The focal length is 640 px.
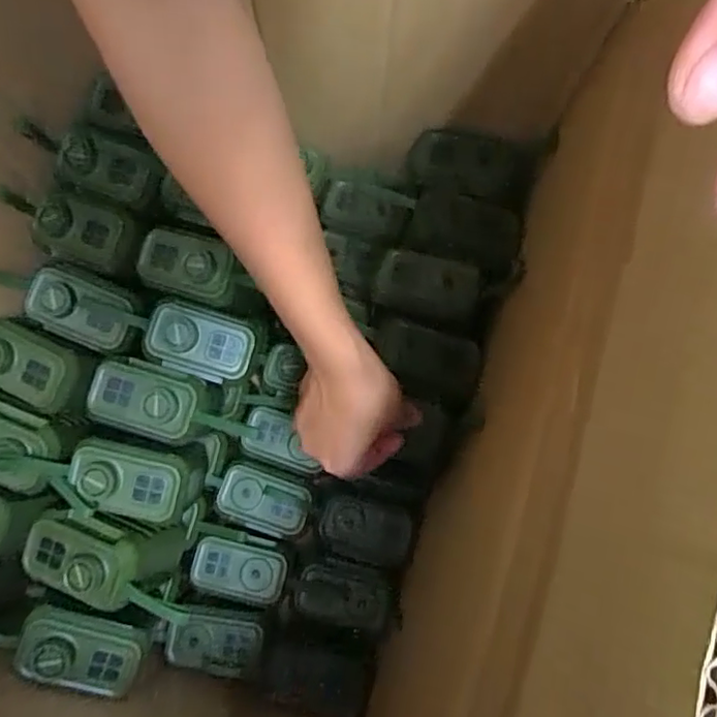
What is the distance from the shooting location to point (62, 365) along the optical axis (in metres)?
0.490

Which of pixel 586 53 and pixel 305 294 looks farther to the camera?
pixel 586 53

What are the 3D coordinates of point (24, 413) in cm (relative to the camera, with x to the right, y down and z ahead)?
(-25.6, 4.2, 48.8)

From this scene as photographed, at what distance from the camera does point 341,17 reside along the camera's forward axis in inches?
17.78

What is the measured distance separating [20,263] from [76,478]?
192 mm

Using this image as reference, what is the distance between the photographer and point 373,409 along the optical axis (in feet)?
1.303

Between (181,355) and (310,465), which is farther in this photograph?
(310,465)

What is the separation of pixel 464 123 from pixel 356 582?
0.396 m

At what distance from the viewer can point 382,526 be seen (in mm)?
552

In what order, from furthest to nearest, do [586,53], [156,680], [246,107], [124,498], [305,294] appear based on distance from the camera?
[156,680], [124,498], [586,53], [305,294], [246,107]

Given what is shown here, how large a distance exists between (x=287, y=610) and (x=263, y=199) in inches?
14.99

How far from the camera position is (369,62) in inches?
19.40

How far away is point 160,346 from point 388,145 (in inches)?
11.38

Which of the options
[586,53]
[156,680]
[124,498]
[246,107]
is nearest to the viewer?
[246,107]

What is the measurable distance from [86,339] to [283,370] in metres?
0.172

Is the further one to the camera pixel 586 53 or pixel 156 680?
pixel 156 680

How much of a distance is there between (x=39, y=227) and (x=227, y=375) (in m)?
0.202

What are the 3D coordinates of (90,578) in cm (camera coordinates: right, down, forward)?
(-18.7, 15.3, 44.4)

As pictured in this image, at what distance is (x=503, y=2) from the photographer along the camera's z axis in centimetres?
40.2

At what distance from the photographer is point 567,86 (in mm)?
452

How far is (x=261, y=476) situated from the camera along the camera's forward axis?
56.7 cm

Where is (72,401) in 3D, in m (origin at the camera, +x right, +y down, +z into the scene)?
(-0.220, 0.033, 0.491)

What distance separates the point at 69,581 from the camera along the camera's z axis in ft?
1.450
